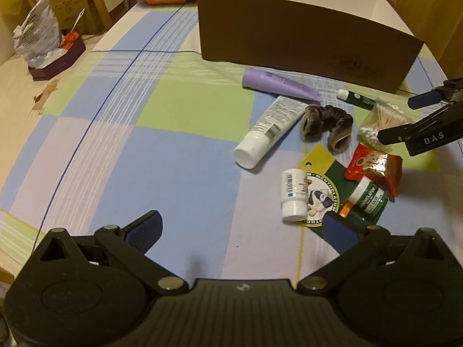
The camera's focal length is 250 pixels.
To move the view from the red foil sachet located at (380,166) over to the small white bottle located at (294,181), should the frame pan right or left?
Left

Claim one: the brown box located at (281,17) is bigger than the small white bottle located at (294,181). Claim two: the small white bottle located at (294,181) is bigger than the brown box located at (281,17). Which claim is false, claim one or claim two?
Claim two

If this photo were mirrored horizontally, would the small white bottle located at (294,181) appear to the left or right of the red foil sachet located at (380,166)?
Right

